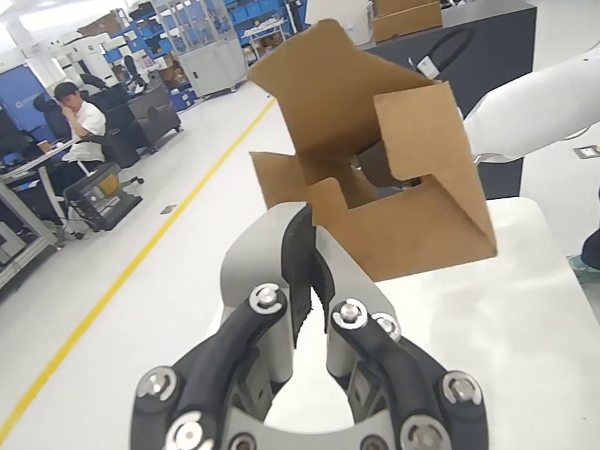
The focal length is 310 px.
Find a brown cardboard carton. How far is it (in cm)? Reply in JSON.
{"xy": [342, 98], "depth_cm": 14.1}
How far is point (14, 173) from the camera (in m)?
2.318
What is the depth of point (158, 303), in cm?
170.3
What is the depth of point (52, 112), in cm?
323.8
